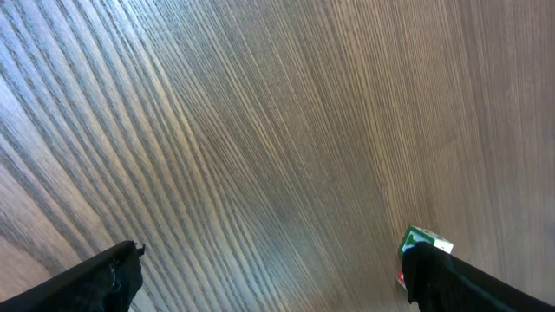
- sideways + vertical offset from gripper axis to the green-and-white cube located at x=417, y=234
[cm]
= right by 13.3 / down by 11.2
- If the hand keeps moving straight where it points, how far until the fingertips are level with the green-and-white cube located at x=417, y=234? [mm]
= 137
